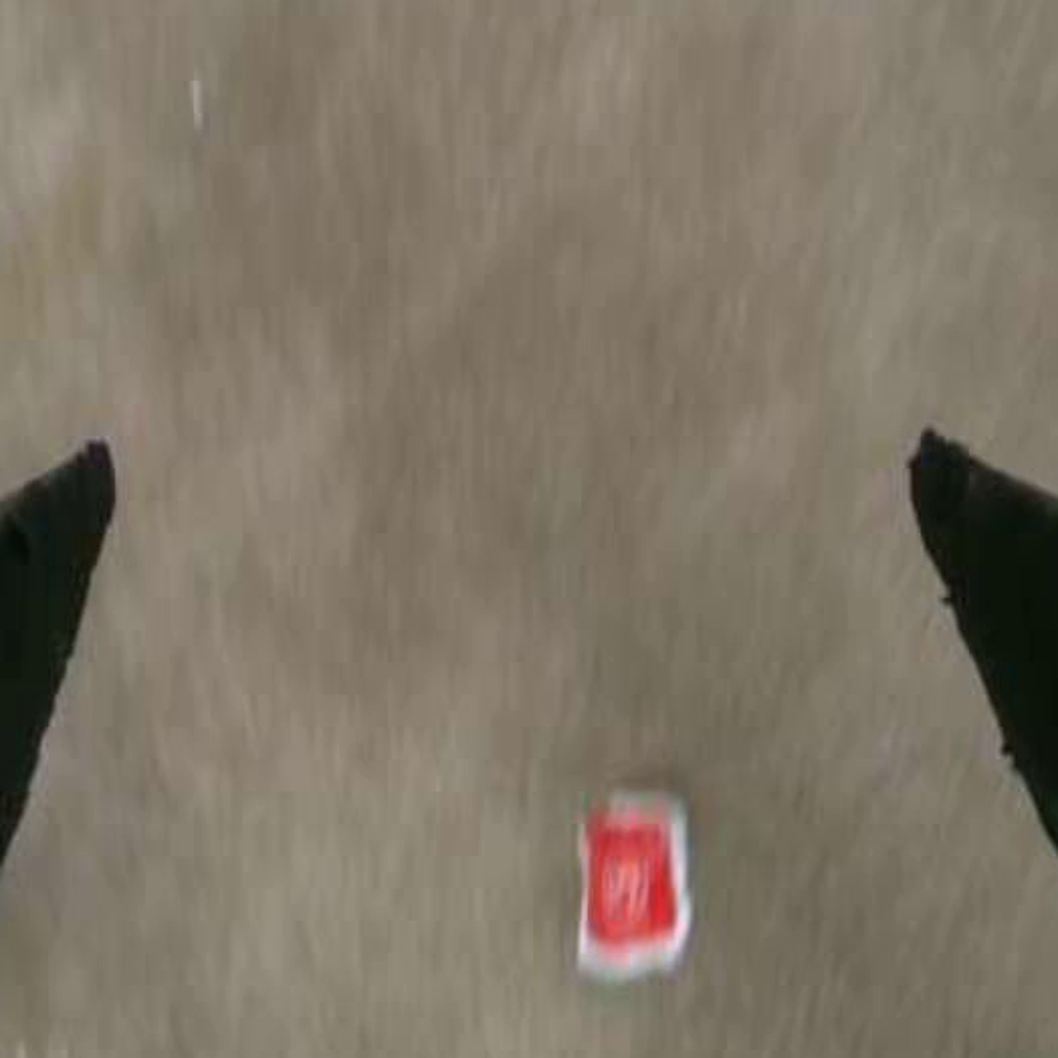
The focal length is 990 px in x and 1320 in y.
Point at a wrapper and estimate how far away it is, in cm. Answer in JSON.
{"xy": [635, 883], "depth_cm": 37.3}
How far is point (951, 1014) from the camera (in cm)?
33.5
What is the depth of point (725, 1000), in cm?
36.2
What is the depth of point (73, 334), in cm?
53.1
